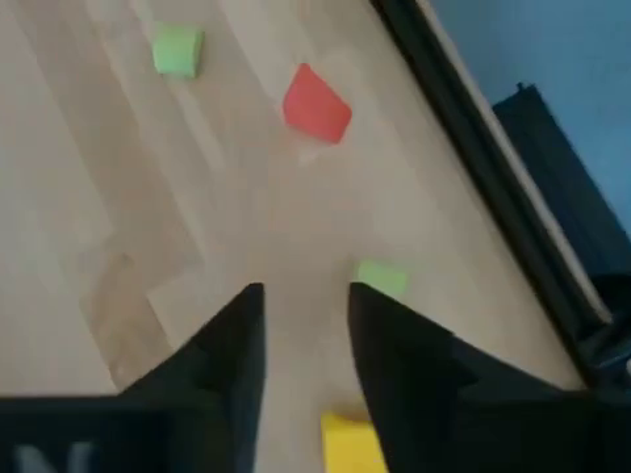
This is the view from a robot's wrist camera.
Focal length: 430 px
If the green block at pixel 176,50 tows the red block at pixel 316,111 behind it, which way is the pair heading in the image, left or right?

left

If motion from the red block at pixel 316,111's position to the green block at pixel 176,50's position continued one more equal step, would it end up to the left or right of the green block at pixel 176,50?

left

